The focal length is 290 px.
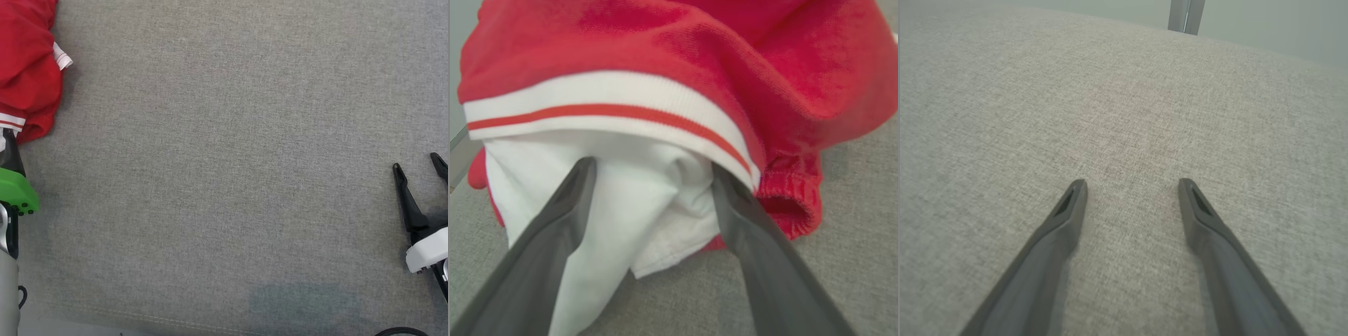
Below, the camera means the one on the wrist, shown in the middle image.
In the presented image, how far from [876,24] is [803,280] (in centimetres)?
7.6

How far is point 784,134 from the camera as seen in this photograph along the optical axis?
0.321 feet

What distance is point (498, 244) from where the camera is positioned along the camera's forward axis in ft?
0.457

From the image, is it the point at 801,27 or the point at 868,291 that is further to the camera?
the point at 868,291

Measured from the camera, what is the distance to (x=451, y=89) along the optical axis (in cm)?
51.2

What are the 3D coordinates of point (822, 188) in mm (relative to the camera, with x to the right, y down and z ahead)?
(65, 9, 134)

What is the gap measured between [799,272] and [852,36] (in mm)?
70

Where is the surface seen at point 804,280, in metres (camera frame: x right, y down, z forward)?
(0.029, 0.025, 0.068)

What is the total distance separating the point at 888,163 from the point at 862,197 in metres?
0.023

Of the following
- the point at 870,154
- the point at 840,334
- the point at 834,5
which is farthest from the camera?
the point at 870,154

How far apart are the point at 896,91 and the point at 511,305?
13.0 centimetres

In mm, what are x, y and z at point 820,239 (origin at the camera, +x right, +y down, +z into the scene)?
(59, 29, 123)

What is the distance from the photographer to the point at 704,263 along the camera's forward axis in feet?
0.404

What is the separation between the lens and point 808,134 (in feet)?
0.312

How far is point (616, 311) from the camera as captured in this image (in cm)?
11.8

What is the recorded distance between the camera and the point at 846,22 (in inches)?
3.38

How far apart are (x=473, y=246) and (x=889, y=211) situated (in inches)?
7.68

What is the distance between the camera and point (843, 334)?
5.9 cm

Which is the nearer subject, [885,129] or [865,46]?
[865,46]

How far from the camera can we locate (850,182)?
13.5 cm

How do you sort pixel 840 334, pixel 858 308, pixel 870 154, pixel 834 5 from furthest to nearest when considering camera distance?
1. pixel 870 154
2. pixel 858 308
3. pixel 834 5
4. pixel 840 334

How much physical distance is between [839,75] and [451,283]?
0.187 metres
